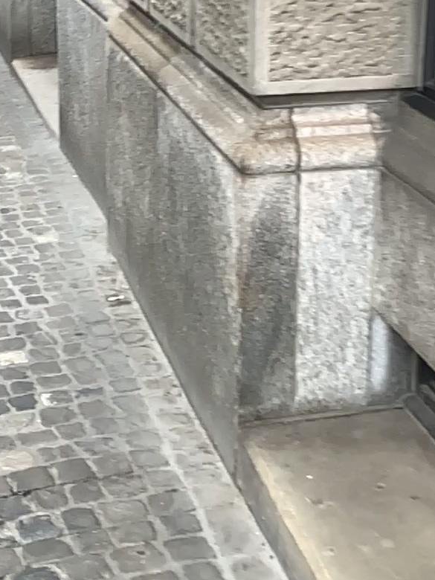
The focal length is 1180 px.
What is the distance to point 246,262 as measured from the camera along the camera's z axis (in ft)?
9.25

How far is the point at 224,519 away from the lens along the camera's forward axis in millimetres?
2739

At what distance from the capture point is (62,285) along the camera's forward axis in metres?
4.07

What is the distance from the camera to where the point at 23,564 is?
2.58m

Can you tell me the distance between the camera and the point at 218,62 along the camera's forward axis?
290 centimetres

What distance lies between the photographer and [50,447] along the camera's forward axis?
3077 mm

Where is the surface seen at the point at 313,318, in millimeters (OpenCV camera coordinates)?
(216, 62, 2769)

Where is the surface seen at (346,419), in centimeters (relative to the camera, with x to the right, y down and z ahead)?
(29, 29, 286)

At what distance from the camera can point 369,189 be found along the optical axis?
269cm

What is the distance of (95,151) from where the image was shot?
4.46 meters

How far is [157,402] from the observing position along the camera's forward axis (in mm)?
3315
